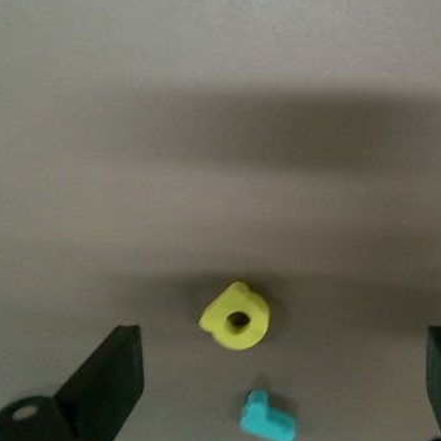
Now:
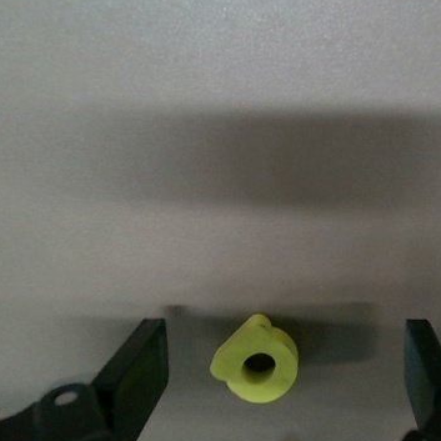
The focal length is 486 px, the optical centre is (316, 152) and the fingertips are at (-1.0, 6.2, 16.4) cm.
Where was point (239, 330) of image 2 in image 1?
[223, 293]
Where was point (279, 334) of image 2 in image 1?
[254, 297]
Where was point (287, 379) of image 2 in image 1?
[260, 331]
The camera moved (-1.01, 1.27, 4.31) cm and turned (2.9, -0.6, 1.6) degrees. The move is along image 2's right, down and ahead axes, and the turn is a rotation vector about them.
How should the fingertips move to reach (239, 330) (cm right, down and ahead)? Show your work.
Match in image 1: (223, 293)
Lens distortion: small
Without the rotation = (223, 293) rotated by (-2.9, 0.6, -1.6) degrees = (231, 322)
Disparity in x = 231 - 239 = -8 px, too small to triangulate
Depth by eye ≈ 16.0 cm
Right of the camera = (x - centre x) × depth / focal length = (239 - 316) × 16.0 / 486 = -2.5 cm
Down from the camera = (y - centre y) × depth / focal length = (330 - 152) × 16.0 / 486 = 5.9 cm
From the fingertips = (right, down, depth) - fingertips = (-2.5, 5.9, 16.0) - (-1.0, 6.2, 16.4) = (-1.5, -0.3, -0.4) cm
Would the fingertips close on that exact spot? yes
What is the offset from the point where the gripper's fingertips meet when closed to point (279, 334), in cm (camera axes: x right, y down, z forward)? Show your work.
Match in image 1: (254, 297)
Lens distortion: small
Without the rotation = (254, 297) rotated by (-2.9, 0.6, -1.6) degrees = (263, 326)
Disparity in x = 263 - 279 = -16 px
Pixels from centre = 263 - 316 = -53 px
Depth = (focal length × move right - pixels from centre × move ahead) / disparity = (486 × (-1.01) - (-53) × 4.31) / (-16) = (-490.86 - (-228.43)) / (-16) = -262.43 / (-16) = 16.4 cm
Right of the camera = (x - centre x) × depth / focal length = (279 - 316) × 16.4 / 486 = -1.2 cm
Down from the camera = (y - centre y) × depth / focal length = (334 - 152) × 16.4 / 486 = 6.1 cm
From the fingertips = (right, down, depth) - fingertips = (-1.2, 6.1, 16.4) - (-1.0, 6.2, 16.4) = (-0.2, -0.1, 0.0) cm
Would the fingertips close on that exact spot? yes
